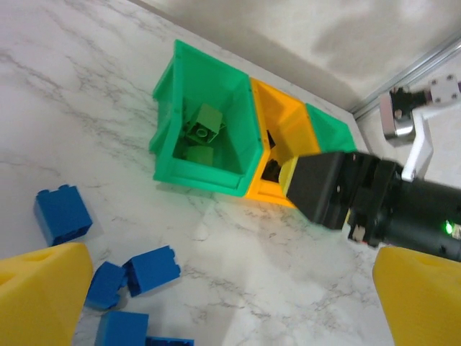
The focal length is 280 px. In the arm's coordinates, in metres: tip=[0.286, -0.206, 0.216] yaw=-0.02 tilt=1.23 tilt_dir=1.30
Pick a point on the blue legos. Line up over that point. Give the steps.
Blue legos: pixel (152, 270)
Going straight down, the gripper lands at: (90, 326)
Error right in the image ≈ 0.034 m
Error up in the image ≈ 0.045 m
Image right, in the arm's axes = (cos(yaw), sin(yaw)) = (cos(-0.02), sin(-0.02)) = (1.000, -0.020)
Image up, in the arm's axes = (-sin(yaw), cos(yaw)) = (0.020, 1.000)
Move = error right * image right + error up * image up = 0.034 * (1.000, -0.020) + 0.045 * (0.020, 1.000) = (0.035, 0.044) m
Goal = tip + move = (0.286, -0.206) + (0.035, 0.044) = (0.321, -0.162) m
Distance to move = sqrt(0.035^2 + 0.044^2) = 0.056 m
Lined up to begin with (within 0.02 m)? 0.056 >= 0.02, so no
